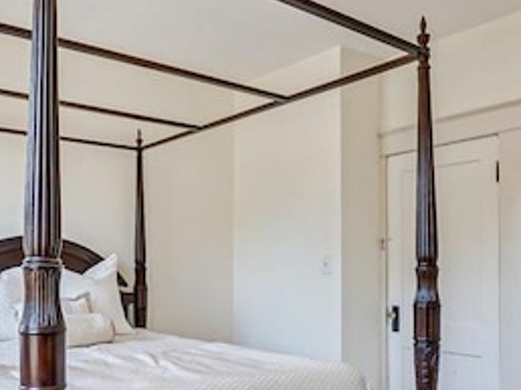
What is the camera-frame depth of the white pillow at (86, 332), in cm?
308.0
